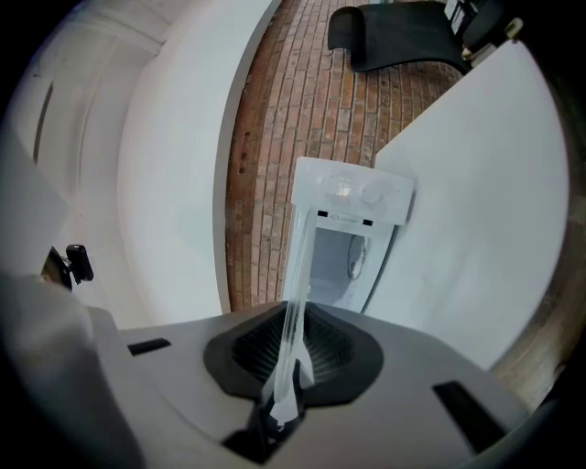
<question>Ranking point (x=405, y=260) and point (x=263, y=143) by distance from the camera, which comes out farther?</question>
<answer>Point (x=263, y=143).</answer>
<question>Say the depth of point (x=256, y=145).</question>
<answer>0.614 m.</answer>
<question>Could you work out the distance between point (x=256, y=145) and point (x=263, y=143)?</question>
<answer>0.035 m.</answer>
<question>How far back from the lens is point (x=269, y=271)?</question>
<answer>0.780 m.</answer>
